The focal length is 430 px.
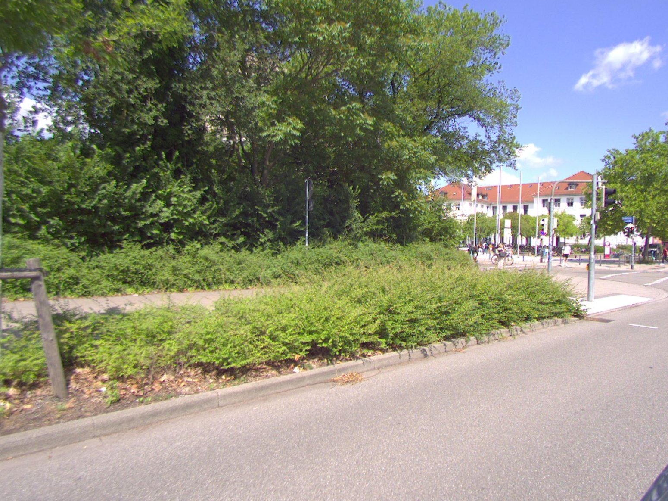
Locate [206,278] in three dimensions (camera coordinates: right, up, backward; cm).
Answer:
(-309, -65, -1052)

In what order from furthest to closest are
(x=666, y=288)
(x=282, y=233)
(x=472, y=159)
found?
1. (x=472, y=159)
2. (x=666, y=288)
3. (x=282, y=233)

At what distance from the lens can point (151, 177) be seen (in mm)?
11471

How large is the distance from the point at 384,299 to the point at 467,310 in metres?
1.67

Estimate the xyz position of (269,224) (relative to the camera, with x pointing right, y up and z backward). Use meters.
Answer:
(-2.07, 0.81, -13.92)

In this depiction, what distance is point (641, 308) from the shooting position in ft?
35.1

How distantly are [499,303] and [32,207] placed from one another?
951cm

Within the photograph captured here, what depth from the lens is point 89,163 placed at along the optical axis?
9.23 meters

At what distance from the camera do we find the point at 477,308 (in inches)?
277

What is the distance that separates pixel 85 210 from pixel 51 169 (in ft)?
4.50

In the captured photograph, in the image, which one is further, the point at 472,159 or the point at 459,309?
the point at 472,159

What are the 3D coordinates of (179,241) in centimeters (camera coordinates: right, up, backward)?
(-408, 24, -1145)

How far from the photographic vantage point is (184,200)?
1093cm

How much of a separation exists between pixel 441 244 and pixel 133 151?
12.0 metres

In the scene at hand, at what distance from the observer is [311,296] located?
5732 millimetres

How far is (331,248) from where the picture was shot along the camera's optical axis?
1393 cm

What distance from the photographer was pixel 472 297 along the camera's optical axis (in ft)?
23.0

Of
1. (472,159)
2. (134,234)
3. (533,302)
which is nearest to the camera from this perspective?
(533,302)

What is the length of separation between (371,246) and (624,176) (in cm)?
3436

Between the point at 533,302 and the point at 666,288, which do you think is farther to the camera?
the point at 666,288

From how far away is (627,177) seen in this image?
39741mm

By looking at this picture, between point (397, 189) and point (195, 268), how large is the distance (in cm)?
827

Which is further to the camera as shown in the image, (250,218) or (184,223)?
(250,218)
